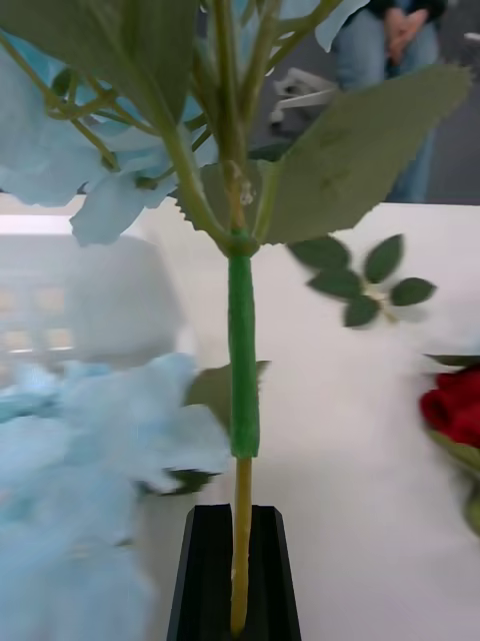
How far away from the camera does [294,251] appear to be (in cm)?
39.9

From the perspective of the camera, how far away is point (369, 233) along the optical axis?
44.8cm

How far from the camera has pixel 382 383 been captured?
0.338m

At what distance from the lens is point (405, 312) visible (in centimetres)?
39.0

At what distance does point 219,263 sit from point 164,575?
25.1 cm

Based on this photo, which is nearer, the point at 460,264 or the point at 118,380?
the point at 118,380

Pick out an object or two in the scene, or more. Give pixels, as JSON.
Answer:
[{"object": "stem", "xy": [240, 331]}]

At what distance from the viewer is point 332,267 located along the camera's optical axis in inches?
15.36

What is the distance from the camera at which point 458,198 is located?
6.788 ft

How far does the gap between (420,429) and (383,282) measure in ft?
0.501

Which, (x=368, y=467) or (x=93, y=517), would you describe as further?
(x=368, y=467)

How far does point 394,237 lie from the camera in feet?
1.301

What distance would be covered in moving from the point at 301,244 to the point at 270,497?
243mm

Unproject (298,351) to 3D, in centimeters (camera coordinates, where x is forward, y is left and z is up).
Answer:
(33.8, -5.2, -2.6)

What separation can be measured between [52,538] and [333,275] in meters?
0.323

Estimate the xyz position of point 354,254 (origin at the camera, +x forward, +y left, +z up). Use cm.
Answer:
(42.1, -12.5, 7.1)

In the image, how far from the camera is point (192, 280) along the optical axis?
355 millimetres

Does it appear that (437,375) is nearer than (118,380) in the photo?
No
